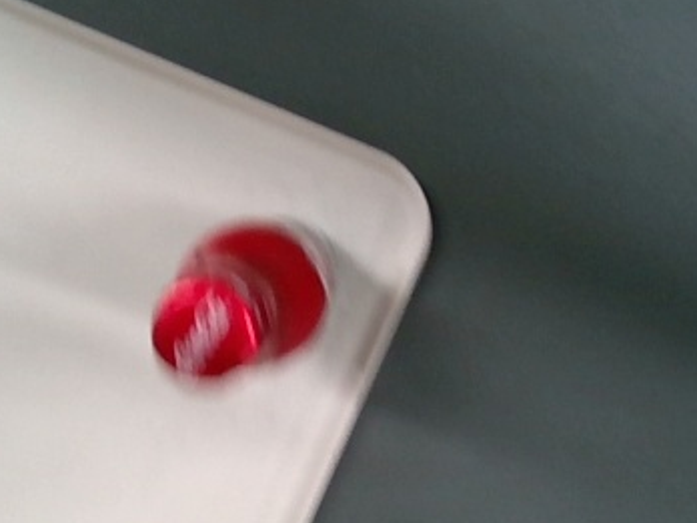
How much distance separates the camera from the spot at pixel (101, 357)? Answer in millimetres. Return JSON.
=> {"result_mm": 371}
Quick one: depth of the spot at pixel (183, 125)? Answer in millimetres. Return JSON.
=> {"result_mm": 365}
i need the depth for the spot at pixel (165, 491)
Answer in millimetres. Return JSON.
=> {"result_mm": 375}
how far between the spot at pixel (391, 337) and the spot at pixel (11, 315)
Answer in millimetres. Return JSON.
=> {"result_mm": 185}
For the log: distance between the spot at pixel (253, 433) and the spot at pixel (183, 125)? Answer in millimetres. Return JSON.
=> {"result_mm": 152}
Tell me the distance between the camera and the spot at pixel (253, 433). Answer in millimetres. Return JSON.
=> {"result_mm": 374}
Find out if the spot at pixel (561, 413) is farther than 530 mm from the camera
Return JSON.
=> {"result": false}
